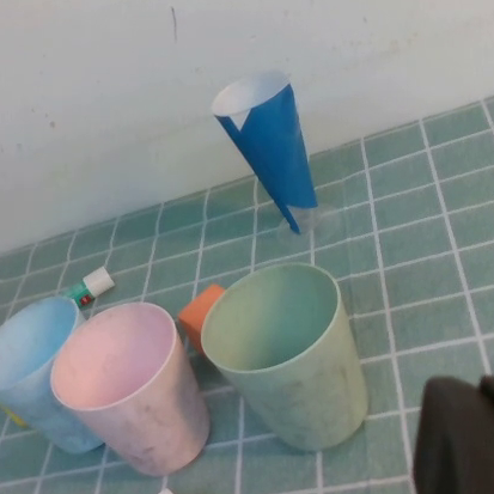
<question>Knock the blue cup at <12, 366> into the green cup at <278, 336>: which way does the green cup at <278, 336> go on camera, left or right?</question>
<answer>Right.</answer>
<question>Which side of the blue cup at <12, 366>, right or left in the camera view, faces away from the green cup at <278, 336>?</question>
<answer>Left.</answer>
